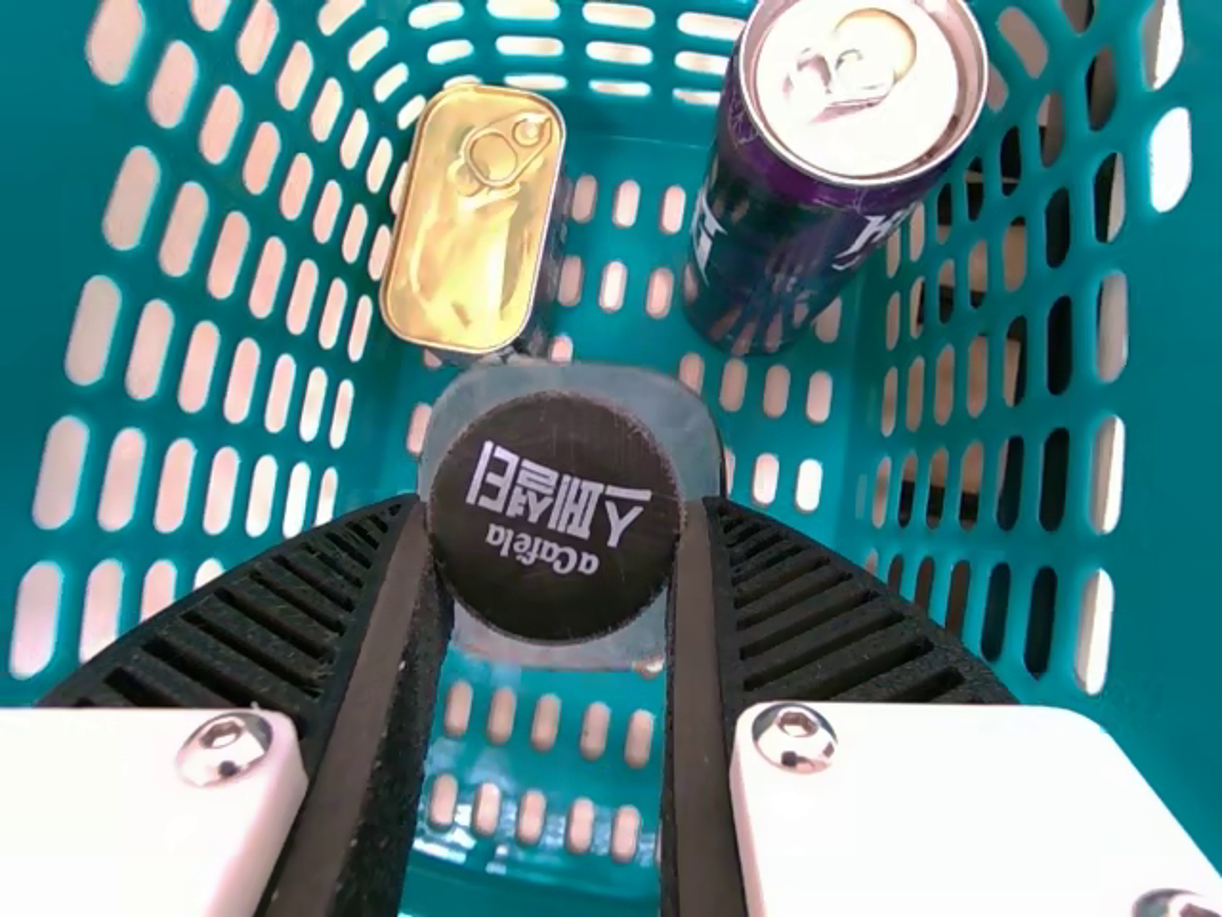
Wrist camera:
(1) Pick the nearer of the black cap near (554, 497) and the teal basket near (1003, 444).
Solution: The black cap
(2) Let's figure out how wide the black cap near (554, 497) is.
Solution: ~1.5 inches
